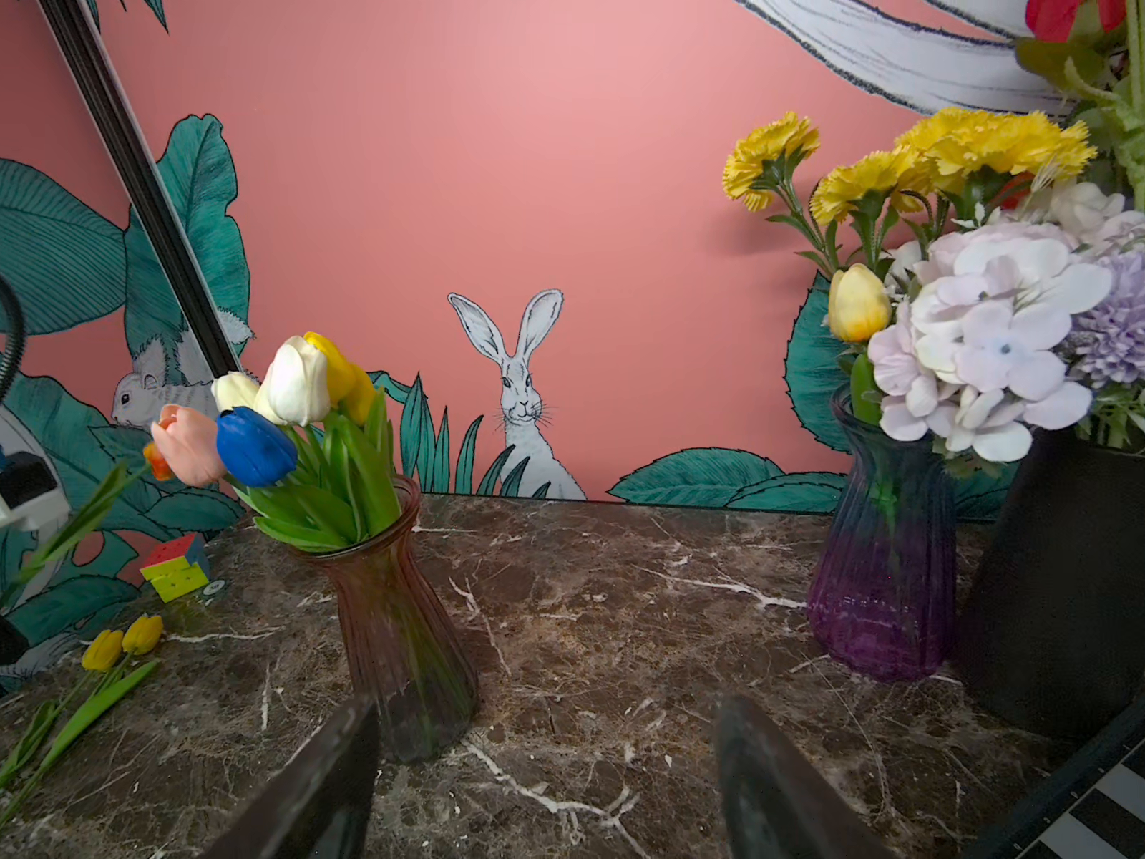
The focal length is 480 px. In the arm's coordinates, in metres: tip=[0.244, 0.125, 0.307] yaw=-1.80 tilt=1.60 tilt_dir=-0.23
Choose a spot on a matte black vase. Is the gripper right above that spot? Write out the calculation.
Matte black vase: at (1082, 579)
Going straight down, the gripper lands: below the picture
Offset right in the picture ~ 0.316 m
Offset up in the picture ~ 0.178 m
Picture right, in the arm's axes = (cos(yaw), sin(yaw)) = (cos(-1.80), sin(-1.80)) = (-0.227, -0.974)
Picture up, in the arm's axes = (-sin(yaw), cos(yaw)) = (0.974, -0.227)
Move = offset right * picture right + offset up * picture up = 0.316 * (-0.227, -0.974) + 0.178 * (0.974, -0.227) = (0.102, -0.348) m
Goal = tip + move = (0.244, 0.125) + (0.102, -0.348) = (0.346, -0.223) m
Length of the move = sqrt(0.102**2 + (-0.348)**2) = 0.363 m
Lined up (within 0.02 m)? 0.363 >= 0.02, so no
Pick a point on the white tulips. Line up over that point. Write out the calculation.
White tulips: at (296, 381)
Going straight down, the gripper lands: below the picture
Offset right in the picture ~ -0.143 m
Offset up in the picture ~ 0.198 m
Picture right, in the arm's axes = (cos(yaw), sin(yaw)) = (cos(-1.80), sin(-1.80)) = (-0.227, -0.974)
Picture up, in the arm's axes = (-sin(yaw), cos(yaw)) = (0.974, -0.227)
Move = offset right * picture right + offset up * picture up = -0.143 * (-0.227, -0.974) + 0.198 * (0.974, -0.227) = (0.225, 0.094) m
Goal = tip + move = (0.244, 0.125) + (0.225, 0.094) = (0.469, 0.219) m
Length of the move = sqrt(0.225**2 + 0.094**2) = 0.244 m
Already lined up (within 0.02 m)? 0.244 >= 0.02, so no
